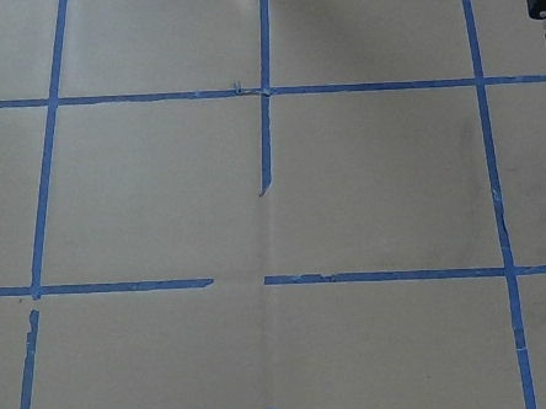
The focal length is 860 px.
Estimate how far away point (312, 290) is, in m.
0.874
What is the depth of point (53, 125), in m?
0.982
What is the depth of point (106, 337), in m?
0.869
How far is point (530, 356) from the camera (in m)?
0.834
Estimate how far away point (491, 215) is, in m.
0.902
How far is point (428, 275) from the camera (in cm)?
87.3
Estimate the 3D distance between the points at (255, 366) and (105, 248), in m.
0.209
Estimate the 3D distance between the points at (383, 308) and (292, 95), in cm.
28.2
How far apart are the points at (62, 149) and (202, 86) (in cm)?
17.6
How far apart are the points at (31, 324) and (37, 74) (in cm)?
32.1
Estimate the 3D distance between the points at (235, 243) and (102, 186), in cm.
16.5
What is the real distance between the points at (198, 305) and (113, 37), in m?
0.373
